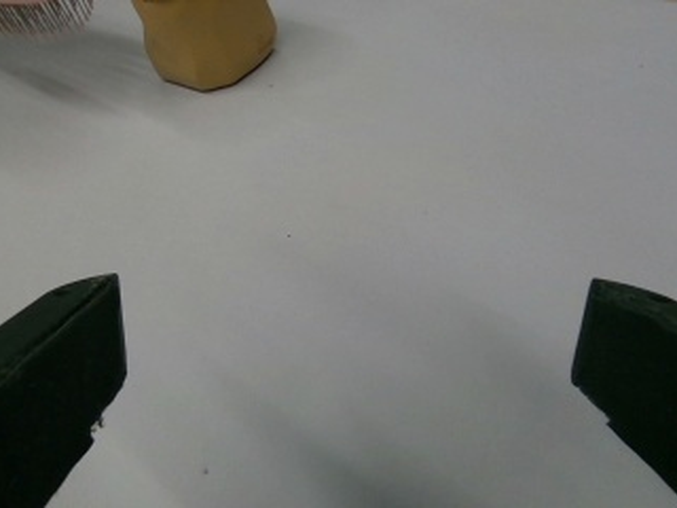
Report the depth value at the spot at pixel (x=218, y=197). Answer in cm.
22.2 cm
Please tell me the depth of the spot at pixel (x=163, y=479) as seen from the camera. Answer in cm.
14.1 cm
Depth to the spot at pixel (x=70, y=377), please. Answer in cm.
6.7 cm
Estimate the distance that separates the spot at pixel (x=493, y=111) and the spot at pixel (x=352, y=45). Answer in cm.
11.2 cm
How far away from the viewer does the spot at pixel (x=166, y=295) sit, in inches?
7.4 in
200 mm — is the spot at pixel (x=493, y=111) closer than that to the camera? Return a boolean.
False
